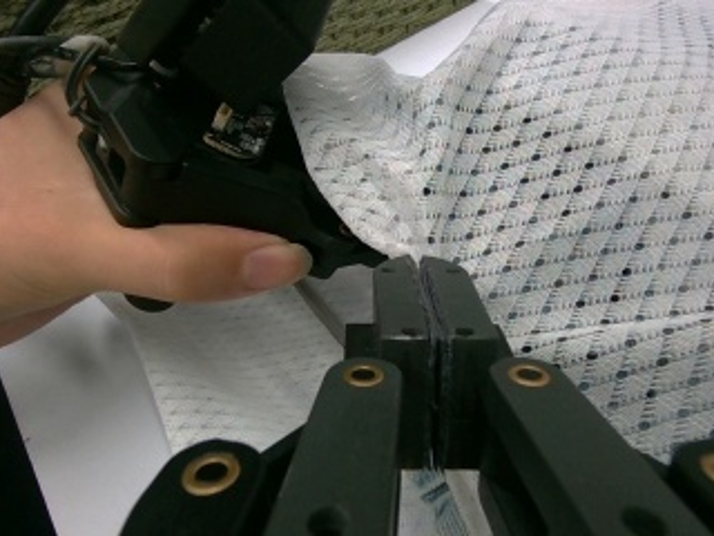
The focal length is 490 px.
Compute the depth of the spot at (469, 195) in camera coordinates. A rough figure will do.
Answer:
15 centimetres
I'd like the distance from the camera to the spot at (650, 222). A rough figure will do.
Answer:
14 centimetres
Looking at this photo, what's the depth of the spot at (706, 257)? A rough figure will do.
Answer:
13 centimetres
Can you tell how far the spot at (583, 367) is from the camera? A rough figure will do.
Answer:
12 centimetres
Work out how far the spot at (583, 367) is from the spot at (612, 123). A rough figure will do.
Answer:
8 centimetres
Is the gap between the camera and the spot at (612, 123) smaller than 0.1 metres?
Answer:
No
